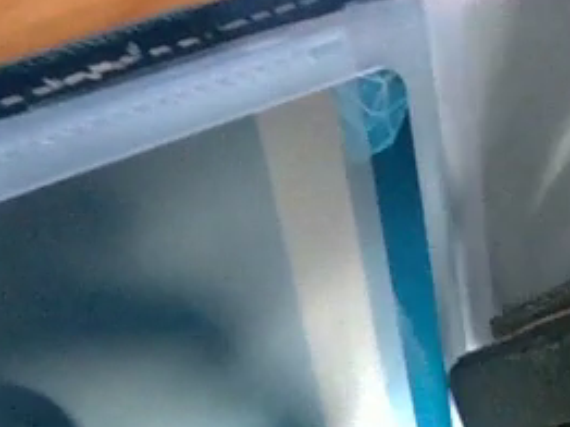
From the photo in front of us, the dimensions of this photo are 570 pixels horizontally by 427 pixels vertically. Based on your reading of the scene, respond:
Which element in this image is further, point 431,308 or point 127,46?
point 431,308

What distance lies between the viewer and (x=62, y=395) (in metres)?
0.09

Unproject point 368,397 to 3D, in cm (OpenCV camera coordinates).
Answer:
(1.1, 2.4, 11.0)

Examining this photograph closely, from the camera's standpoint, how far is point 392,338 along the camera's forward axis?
11.0 centimetres

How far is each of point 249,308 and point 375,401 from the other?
0.080ft

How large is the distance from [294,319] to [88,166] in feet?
0.10

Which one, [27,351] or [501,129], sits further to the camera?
[501,129]

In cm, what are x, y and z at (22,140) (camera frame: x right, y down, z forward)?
(-2.5, -0.7, 8.4)

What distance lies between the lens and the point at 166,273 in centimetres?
9.3

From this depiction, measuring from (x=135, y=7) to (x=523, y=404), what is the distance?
0.198 feet

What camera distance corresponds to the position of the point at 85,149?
8.6 centimetres

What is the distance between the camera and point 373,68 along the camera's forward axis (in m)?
0.10

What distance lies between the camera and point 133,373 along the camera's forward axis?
0.09 metres

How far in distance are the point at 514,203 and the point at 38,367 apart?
0.06 m

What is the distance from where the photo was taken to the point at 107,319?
0.299 feet

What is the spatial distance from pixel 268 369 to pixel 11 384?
30 mm

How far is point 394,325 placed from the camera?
10.9cm

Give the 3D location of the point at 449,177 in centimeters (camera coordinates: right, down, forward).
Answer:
(2.1, -0.4, 10.7)

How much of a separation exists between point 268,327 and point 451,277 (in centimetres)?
2.6

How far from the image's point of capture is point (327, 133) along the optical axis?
0.10m
